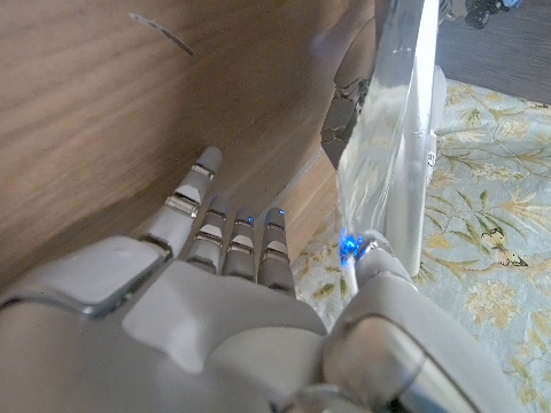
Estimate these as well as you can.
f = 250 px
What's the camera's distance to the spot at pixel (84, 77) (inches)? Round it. The camera is 4 in from the spot at pixel (84, 77).
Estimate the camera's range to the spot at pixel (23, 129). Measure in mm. 90 mm, roughly.
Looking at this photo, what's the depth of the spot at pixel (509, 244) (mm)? That's 539 mm.
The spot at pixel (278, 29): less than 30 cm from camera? yes
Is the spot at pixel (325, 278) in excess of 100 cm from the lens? no
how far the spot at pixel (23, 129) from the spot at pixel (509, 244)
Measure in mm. 726 mm
